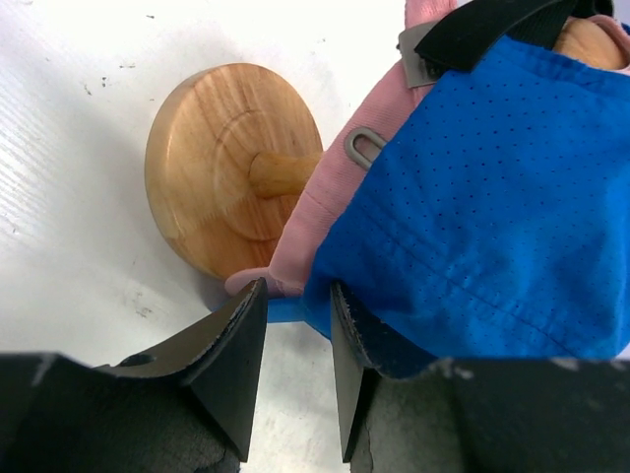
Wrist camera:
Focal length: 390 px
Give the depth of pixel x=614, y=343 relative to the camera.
4.9 inches or so.

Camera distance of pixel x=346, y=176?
Around 5.1 inches.

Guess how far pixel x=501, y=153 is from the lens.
4.2 inches.

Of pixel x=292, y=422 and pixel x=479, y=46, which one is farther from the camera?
Pixel x=292, y=422 is the more distant one.

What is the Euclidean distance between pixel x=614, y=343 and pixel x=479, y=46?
The distance is about 4.1 inches.

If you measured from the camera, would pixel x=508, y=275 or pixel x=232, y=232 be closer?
Pixel x=508, y=275 is in front.

